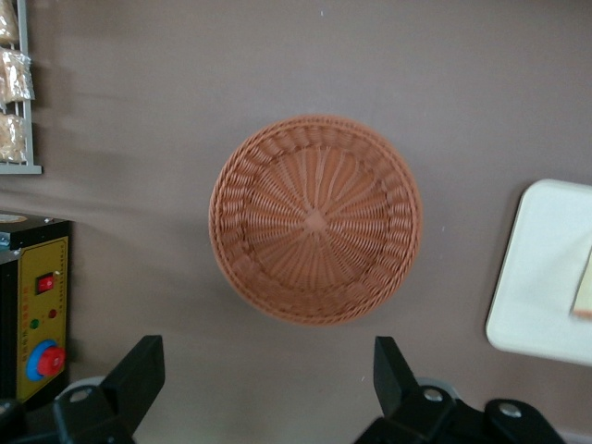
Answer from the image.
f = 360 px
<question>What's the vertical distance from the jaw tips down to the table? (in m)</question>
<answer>about 0.390 meters</answer>
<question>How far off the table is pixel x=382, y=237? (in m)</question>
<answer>about 0.023 meters</answer>
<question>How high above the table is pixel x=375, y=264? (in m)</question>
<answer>about 0.029 meters</answer>
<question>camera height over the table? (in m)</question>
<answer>about 0.543 meters</answer>
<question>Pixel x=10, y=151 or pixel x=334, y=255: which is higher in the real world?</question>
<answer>pixel x=10, y=151</answer>
